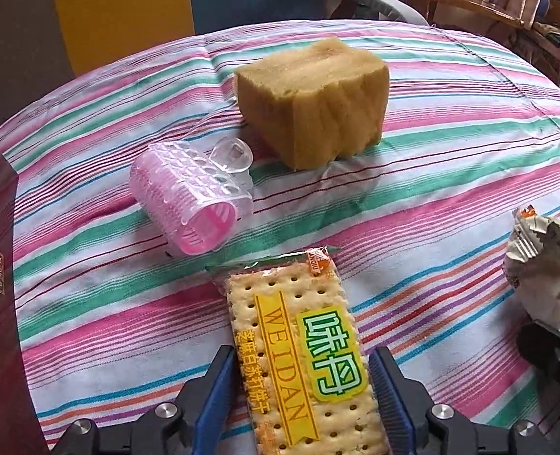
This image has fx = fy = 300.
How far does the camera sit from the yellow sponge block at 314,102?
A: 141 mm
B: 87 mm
A
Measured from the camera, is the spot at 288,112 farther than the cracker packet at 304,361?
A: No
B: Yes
B
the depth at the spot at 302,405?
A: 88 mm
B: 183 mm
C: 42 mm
A
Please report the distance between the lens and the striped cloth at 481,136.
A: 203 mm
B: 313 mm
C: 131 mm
A
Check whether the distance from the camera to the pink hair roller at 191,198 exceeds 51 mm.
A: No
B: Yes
B
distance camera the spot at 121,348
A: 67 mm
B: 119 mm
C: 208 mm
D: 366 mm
B
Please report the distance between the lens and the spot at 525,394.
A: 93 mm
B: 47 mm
A
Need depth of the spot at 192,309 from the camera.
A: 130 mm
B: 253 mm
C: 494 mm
A
